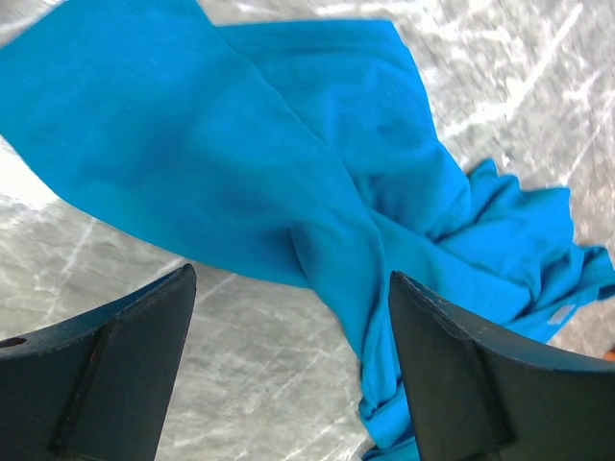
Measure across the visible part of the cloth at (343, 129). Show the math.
Physical span: about 17.4 cm
Edge pixels: (224, 268), (409, 53)
Apparent span = sqrt((409 - 224)^2 + (268 - 53)^2) = 284 px
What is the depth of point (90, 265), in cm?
20.1
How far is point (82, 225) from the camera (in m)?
0.193
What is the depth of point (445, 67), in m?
0.254
